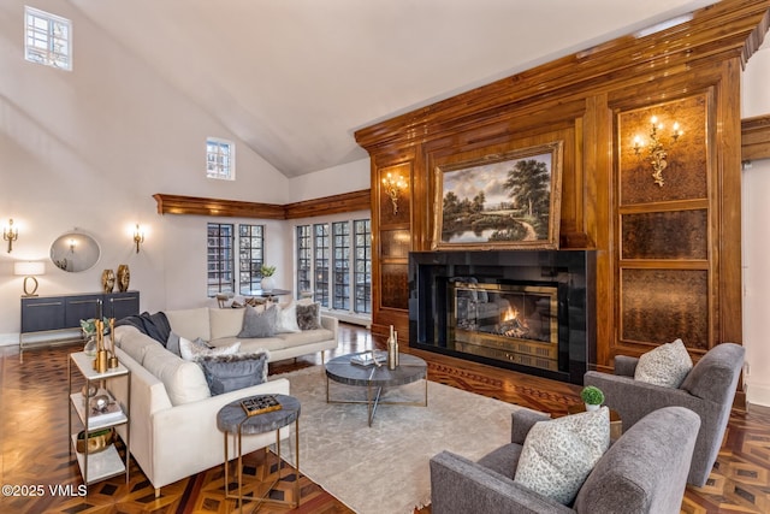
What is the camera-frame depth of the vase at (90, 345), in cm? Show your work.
Edges: (94, 334), (89, 356)
Actual size parallel to the image plane ≈ 18.3 cm
Apparent size = √((94 − 89)² + (356 − 334)²) = 23 px
Focal length ≈ 400 px
Depth = focal length × actual size / apparent size = 400 × 18.3 / 23 = 318.3 cm
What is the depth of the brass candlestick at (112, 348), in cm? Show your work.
Edges: (113, 318), (113, 369)
Actual size parallel to the image plane ≈ 35.9 cm
Apparent size = 369 − 318 = 51 px
Depth = focal length × actual size / apparent size = 400 × 35.9 / 51 = 281.6 cm
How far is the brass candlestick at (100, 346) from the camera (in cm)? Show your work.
Edges: (101, 319), (100, 373)
Actual size parallel to the image plane ≈ 36.9 cm
Apparent size = √((101 − 100)² + (373 − 319)²) = 54 px
Depth = focal length × actual size / apparent size = 400 × 36.9 / 54 = 273.3 cm
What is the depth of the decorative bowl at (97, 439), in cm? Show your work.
Edges: (76, 442), (114, 439)
Actual size parallel to the image plane ≈ 28.0 cm
Apparent size = √((114 − 76)² + (442 − 439)²) = 38 px
Depth = focal length × actual size / apparent size = 400 × 28.0 / 38 = 294.7 cm
